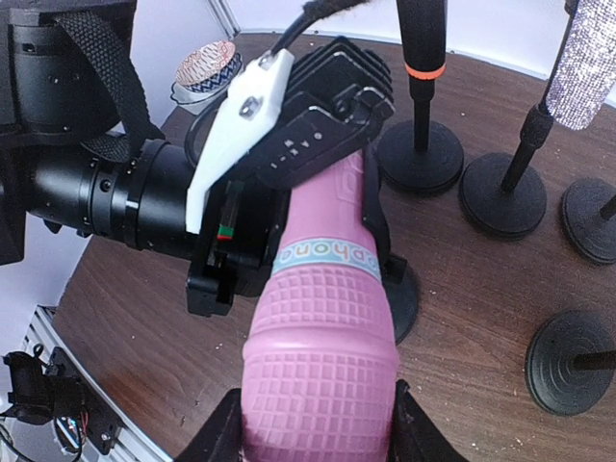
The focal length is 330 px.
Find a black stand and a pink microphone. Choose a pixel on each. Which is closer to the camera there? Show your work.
Black stand: pixel (589, 201), depth ~ 29.0 cm
Pink microphone: pixel (321, 355), depth ~ 7.4 cm
Comparison: 7.4 < 29.0
Closer to the camera: pink microphone
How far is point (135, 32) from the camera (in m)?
0.469
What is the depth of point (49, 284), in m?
0.474
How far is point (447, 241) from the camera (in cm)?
33.8
